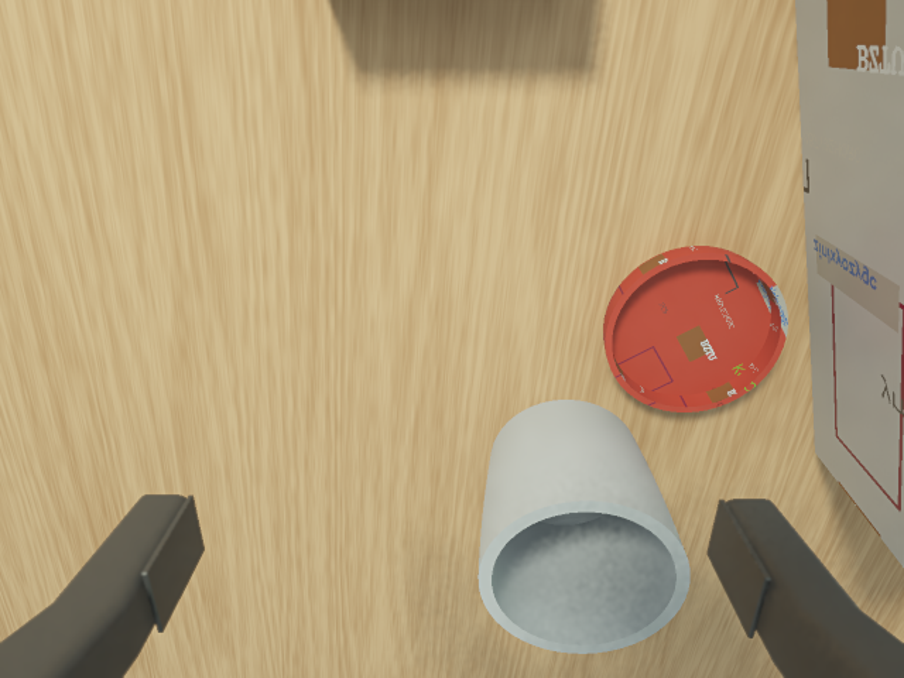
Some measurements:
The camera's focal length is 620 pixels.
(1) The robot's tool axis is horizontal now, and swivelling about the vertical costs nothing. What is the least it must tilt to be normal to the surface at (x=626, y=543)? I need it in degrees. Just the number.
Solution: 4
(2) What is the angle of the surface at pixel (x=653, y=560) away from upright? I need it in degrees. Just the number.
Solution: 2
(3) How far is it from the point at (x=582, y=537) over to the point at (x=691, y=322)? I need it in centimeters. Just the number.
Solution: 9
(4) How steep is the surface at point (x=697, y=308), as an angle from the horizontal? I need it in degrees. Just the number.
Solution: 0
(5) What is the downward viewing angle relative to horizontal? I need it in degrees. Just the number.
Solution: 64
